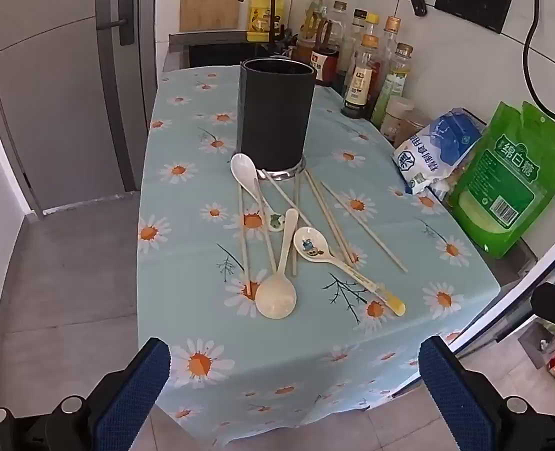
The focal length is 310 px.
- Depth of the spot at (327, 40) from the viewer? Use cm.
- About 72.9 cm.
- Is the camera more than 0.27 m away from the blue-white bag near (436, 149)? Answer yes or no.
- Yes.
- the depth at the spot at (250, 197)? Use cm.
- About 42.8 cm.
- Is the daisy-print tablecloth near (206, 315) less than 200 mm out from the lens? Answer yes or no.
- No.
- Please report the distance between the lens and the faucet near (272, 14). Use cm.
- About 104.7 cm.
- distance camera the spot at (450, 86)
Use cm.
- About 47.5 cm.
